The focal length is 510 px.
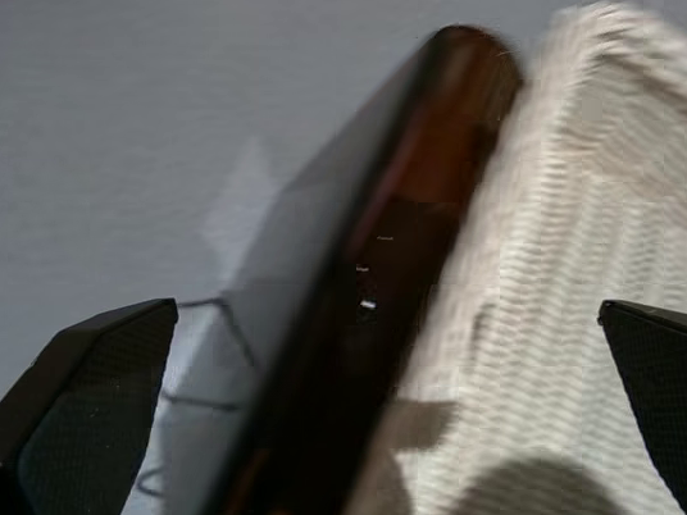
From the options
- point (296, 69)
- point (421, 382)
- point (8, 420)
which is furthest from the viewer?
point (296, 69)

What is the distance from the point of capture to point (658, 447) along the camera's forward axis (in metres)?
0.09

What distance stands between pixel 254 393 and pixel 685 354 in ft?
0.58

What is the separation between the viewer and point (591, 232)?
0.24 m

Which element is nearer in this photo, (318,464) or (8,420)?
(8,420)

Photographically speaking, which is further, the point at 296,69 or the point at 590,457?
the point at 296,69

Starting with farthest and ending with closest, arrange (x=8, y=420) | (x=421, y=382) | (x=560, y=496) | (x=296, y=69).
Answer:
(x=296, y=69) > (x=560, y=496) > (x=421, y=382) > (x=8, y=420)

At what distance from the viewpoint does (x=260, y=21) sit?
61.5cm

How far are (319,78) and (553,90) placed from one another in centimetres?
46.2

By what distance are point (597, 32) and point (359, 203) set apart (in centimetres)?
11.9

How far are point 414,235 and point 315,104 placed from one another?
422mm

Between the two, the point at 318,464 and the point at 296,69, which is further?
the point at 296,69

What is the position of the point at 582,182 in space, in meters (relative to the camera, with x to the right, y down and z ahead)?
(0.115, -0.036, 0.244)

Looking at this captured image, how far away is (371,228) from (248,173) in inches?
14.75

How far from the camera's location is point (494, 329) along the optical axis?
8.87 inches

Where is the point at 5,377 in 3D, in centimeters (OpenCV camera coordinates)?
(-33.6, 11.9, 48.6)

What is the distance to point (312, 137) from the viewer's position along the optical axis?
59.7 cm

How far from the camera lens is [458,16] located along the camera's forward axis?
0.67 m

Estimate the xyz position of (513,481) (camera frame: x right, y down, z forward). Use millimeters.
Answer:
(74, 98, 218)

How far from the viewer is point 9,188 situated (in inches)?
20.58

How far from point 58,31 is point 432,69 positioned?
51.3 centimetres

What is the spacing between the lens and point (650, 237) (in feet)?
0.82

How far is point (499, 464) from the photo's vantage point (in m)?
0.22
